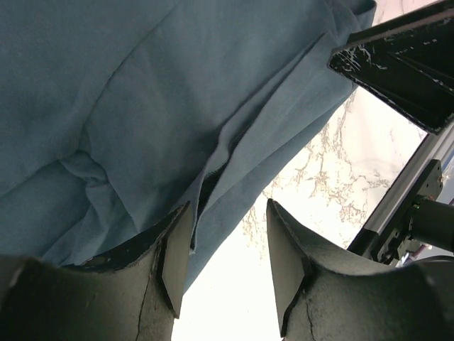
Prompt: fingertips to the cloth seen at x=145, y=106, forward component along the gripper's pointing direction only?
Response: Approx. 5.1 cm.

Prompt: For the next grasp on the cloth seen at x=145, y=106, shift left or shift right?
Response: Left.

